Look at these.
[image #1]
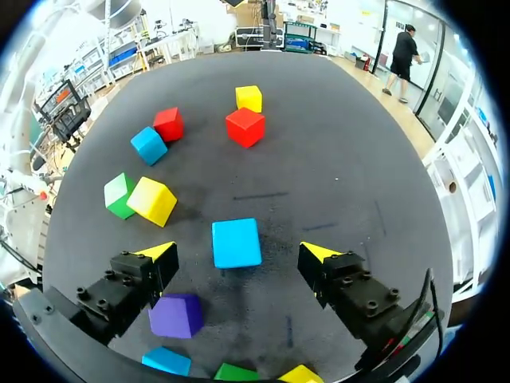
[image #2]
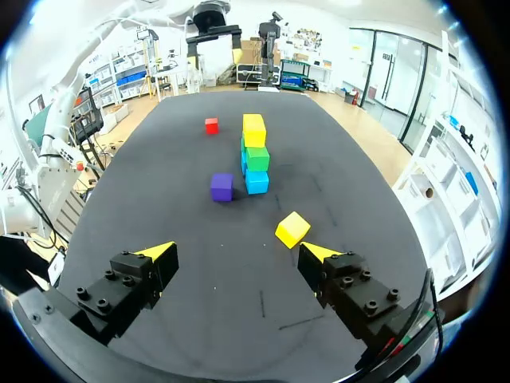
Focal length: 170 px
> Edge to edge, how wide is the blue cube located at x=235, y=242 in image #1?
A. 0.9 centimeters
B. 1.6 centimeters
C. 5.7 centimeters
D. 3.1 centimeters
D. 3.1 centimeters
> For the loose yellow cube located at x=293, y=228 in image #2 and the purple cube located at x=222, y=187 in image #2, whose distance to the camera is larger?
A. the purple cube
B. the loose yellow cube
A. the purple cube
